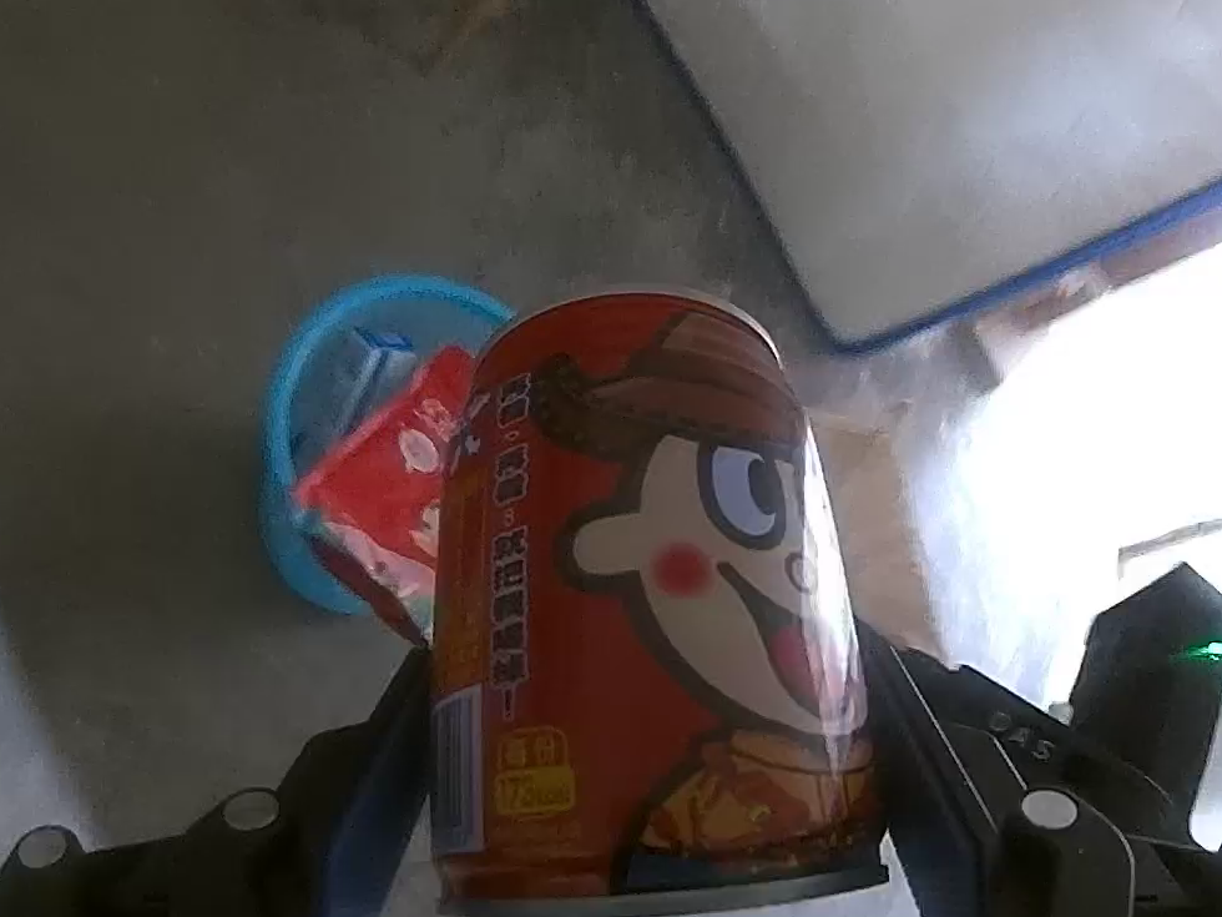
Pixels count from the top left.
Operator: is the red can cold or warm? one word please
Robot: unknown
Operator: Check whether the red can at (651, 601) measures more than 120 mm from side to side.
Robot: nope
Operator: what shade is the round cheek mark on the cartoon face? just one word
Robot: red
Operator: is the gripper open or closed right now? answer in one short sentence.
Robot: it's closed around the can.
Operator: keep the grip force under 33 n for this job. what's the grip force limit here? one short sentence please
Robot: the grip force should stay under 33 n.
